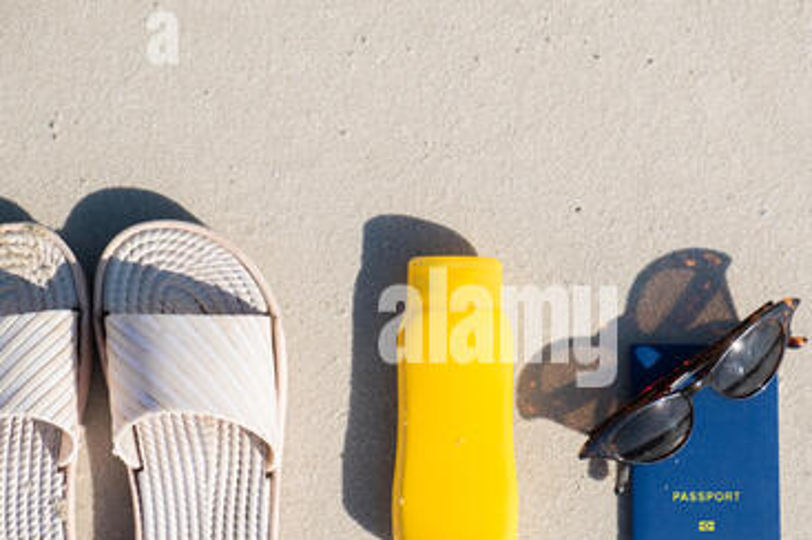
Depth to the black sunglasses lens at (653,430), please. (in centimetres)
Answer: 64.1
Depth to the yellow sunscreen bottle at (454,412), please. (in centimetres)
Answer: 64.6
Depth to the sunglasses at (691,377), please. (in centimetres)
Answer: 64.3
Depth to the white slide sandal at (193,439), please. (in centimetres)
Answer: 66.6
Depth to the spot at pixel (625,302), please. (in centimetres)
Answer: 68.3
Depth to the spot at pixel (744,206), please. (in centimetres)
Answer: 68.4
